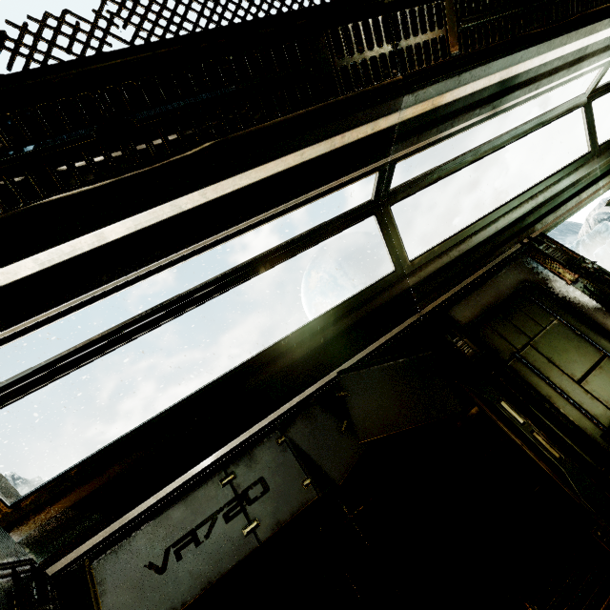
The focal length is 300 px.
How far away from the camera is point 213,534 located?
7.29ft

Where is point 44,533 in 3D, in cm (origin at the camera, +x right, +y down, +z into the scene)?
(-175, 154, 205)

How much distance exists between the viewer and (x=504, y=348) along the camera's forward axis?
3.03 metres

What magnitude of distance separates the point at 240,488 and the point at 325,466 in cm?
68

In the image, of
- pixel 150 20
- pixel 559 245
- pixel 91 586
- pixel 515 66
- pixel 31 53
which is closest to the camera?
pixel 31 53

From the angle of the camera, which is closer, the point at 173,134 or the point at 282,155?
the point at 173,134

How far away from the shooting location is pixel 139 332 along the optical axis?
2.17 m

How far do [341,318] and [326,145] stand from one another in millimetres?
1440

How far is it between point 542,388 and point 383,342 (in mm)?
1477

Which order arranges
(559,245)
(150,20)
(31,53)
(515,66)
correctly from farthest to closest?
(559,245), (515,66), (150,20), (31,53)

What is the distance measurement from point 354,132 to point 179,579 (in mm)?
3282

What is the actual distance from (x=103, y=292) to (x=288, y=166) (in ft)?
4.51

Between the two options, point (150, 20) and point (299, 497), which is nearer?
point (150, 20)

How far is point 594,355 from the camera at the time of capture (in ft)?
9.77

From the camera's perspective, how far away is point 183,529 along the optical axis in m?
2.24

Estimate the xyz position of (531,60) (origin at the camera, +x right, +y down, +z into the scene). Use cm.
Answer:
(201, -217, 270)

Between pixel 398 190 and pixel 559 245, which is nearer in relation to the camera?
pixel 398 190

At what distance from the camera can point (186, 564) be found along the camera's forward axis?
6.98 ft

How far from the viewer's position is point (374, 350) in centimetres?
299

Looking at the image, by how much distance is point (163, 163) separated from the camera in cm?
155

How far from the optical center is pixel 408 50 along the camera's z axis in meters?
2.08

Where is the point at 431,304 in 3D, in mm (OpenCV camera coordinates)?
(1337, -5, 3229)

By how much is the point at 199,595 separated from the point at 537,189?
17.0 feet
